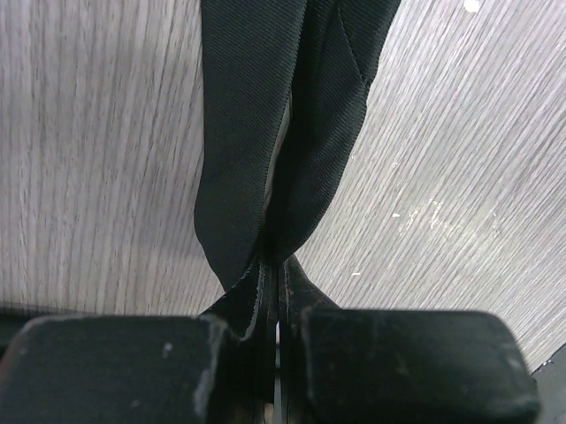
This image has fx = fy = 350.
Check the distance from my fingertips to the fabric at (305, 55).
Answer: 80 millimetres
